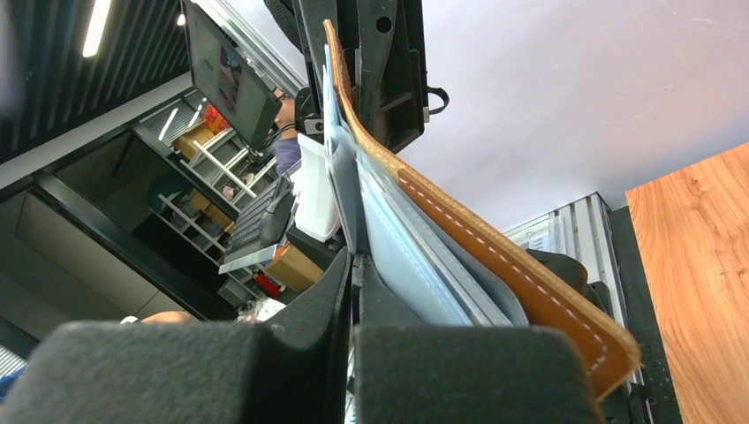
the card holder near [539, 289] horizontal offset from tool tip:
Right 4 cm
